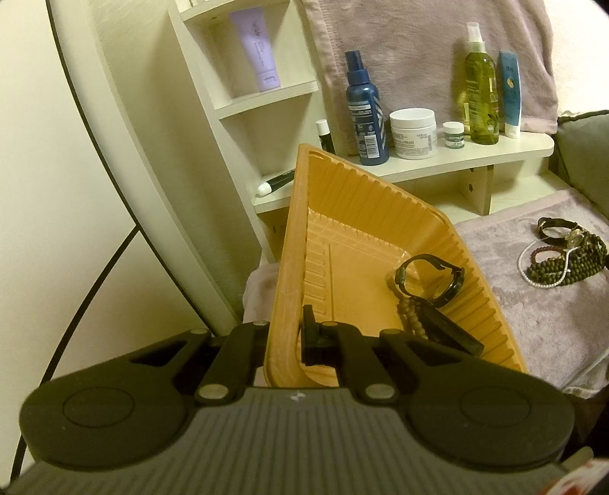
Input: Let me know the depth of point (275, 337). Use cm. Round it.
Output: About 10 centimeters.
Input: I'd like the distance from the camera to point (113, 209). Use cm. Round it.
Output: Roughly 36 centimeters.
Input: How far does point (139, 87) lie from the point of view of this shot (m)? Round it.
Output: Looks like 0.32 meters.
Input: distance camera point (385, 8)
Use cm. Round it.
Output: Roughly 25 centimeters.
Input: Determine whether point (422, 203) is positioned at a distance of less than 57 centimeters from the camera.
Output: Yes.
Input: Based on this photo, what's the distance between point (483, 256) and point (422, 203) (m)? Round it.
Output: approx 0.10 meters
